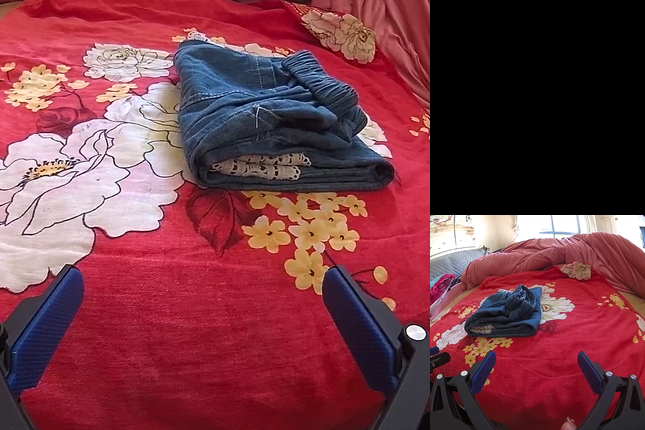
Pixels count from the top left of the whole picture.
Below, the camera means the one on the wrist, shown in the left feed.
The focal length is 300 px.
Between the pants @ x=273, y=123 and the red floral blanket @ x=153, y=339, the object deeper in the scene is the pants.
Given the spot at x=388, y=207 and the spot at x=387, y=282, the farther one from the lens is the spot at x=388, y=207.
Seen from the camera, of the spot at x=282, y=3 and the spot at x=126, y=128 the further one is the spot at x=282, y=3.
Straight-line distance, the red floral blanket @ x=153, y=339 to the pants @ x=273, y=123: 14.0 cm.
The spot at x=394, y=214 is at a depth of 21.3 cm.
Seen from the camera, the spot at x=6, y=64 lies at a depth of 24.4 cm.
